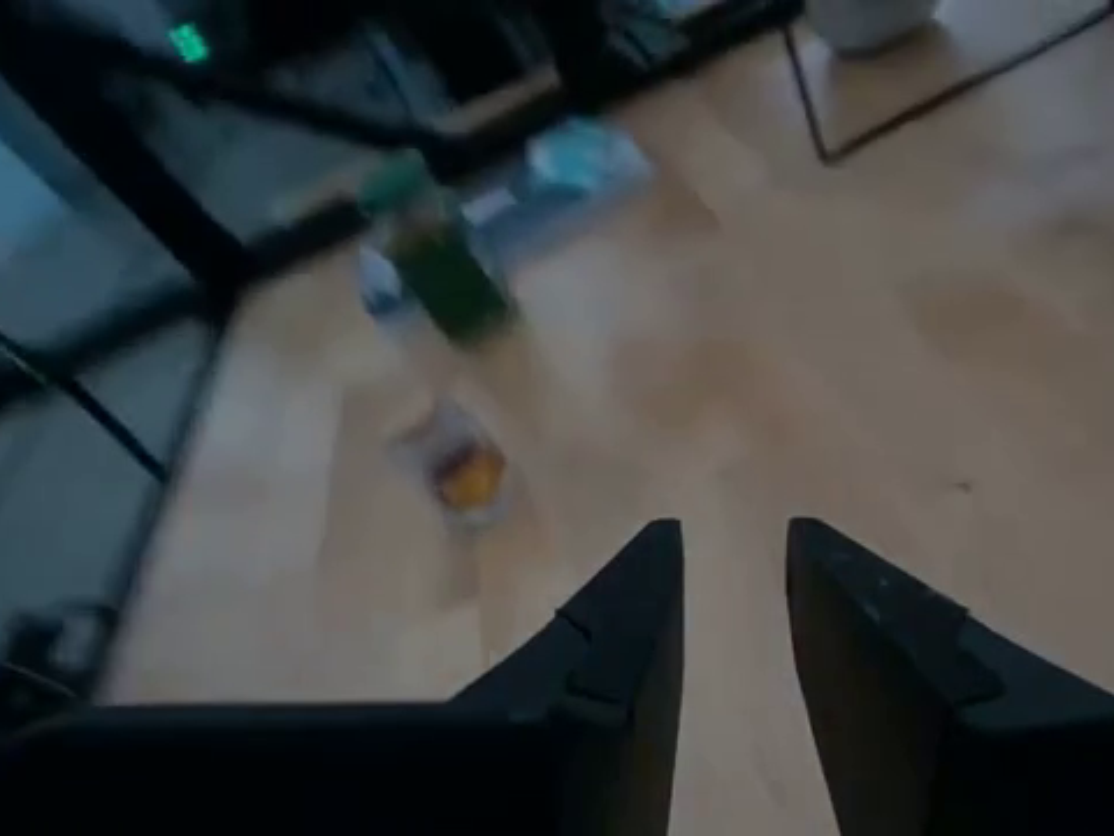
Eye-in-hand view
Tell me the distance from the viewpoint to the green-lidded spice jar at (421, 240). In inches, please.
Its depth is about 15.8 in.
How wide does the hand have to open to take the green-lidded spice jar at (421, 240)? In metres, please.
I'd put it at 0.045 m.
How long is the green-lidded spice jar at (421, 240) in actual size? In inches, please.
I make the green-lidded spice jar at (421, 240) about 4.0 in.
